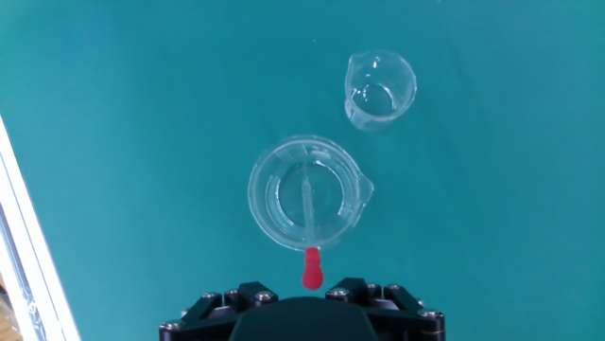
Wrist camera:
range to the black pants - Not in the image
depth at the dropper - 17 inches
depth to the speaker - Not visible
